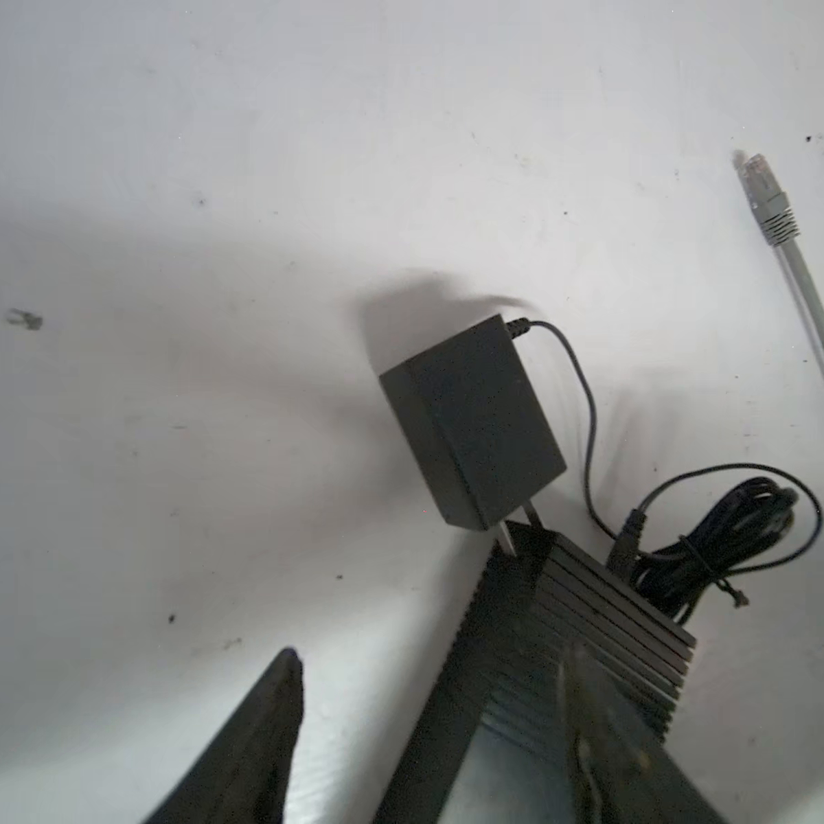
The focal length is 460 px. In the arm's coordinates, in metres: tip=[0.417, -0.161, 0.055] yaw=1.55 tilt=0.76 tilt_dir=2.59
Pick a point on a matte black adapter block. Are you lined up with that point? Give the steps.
Matte black adapter block: at (461, 396)
Where the gripper would land if lowered vertically: (359, 617)
Error right in the image ≈ 0.019 m
Error up in the image ≈ 0.056 m
Image right, in the arm's axes = (cos(yaw), sin(yaw)) = (cos(1.55), sin(1.55)) = (0.021, 1.000)
Image up, in the arm's axes = (-sin(yaw), cos(yaw)) = (-1.000, 0.021)
Move = error right × image right + error up × image up = 0.019 × (0.021, 1.000) + 0.056 × (-1.000, 0.021) = (-0.056, 0.020) m
Goal = tip + move = (0.417, -0.161) + (-0.056, 0.020) = (0.361, -0.141) m
Length of the move = √((-0.056)² + 0.020²) = 0.059 m
Lined up (within 0.02 m)? 0.059 ≥ 0.02, so no
